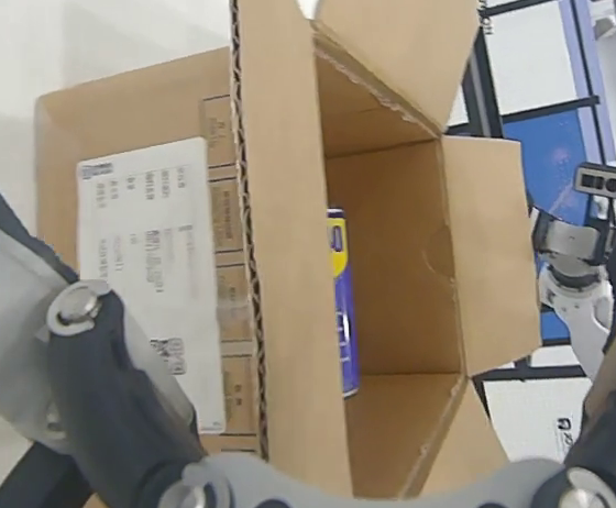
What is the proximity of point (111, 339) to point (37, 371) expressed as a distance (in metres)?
0.014

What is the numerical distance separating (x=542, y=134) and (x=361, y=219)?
260.4 centimetres

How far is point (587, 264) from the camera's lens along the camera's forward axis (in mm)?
563

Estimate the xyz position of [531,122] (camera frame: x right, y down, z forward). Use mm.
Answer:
(1237, -711, 2730)

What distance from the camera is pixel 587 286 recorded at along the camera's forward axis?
613 mm

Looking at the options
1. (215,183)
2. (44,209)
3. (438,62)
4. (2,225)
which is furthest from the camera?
(438,62)

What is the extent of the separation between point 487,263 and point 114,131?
38.3cm

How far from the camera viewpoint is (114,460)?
7.7 cm

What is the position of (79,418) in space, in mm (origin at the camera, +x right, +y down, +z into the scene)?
(-31, 22, 80)

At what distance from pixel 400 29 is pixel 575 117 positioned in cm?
277.5

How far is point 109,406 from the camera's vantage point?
3.17 inches

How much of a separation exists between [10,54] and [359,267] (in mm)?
341

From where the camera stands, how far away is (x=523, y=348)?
1.807 ft

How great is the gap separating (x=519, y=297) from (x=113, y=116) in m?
0.444

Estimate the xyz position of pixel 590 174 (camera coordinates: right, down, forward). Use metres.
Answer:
(0.344, -0.092, 0.599)

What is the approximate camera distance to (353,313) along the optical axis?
530 mm

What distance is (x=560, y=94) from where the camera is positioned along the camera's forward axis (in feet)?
8.619

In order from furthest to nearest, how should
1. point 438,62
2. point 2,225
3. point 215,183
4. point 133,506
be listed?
point 438,62 → point 215,183 → point 2,225 → point 133,506

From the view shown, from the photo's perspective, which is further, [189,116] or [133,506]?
[189,116]

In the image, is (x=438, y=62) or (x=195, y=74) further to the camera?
(x=438, y=62)

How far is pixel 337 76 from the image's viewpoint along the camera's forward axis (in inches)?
10.96

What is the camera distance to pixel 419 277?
1.652 ft

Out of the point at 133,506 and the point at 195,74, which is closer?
the point at 133,506
